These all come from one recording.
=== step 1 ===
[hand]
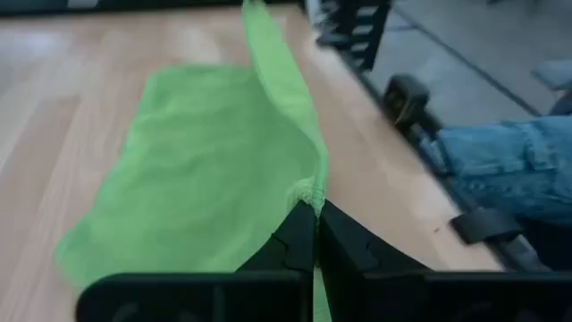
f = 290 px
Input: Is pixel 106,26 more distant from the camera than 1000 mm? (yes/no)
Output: no
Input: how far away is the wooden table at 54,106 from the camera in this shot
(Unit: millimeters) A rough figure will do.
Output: about 358 mm
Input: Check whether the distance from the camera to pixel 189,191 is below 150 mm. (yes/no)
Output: no
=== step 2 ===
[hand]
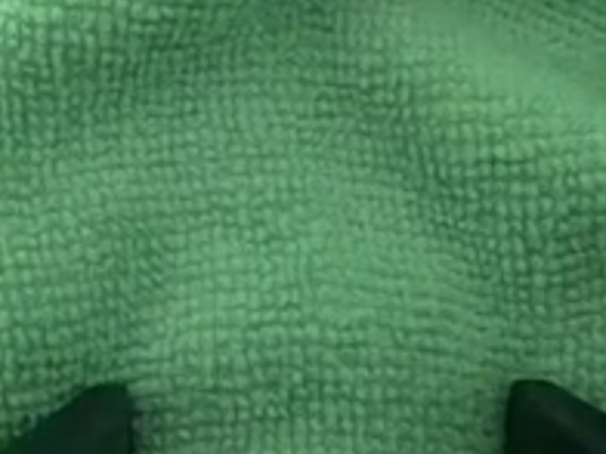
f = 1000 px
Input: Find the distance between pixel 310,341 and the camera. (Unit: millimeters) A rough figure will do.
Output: about 105 mm
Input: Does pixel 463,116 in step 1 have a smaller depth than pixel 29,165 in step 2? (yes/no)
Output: no
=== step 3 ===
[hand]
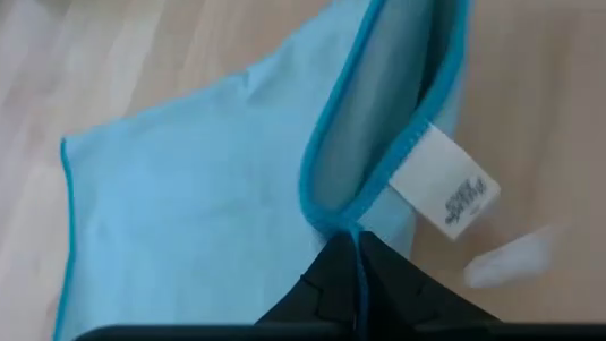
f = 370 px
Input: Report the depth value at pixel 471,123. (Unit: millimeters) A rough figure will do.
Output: about 199 mm
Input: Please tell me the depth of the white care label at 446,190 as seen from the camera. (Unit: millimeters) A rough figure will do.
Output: about 142 mm
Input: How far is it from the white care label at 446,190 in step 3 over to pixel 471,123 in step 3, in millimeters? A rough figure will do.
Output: about 76 mm
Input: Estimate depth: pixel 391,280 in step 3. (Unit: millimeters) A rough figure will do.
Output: about 73 mm
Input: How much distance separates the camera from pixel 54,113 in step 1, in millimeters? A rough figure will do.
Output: about 350 mm
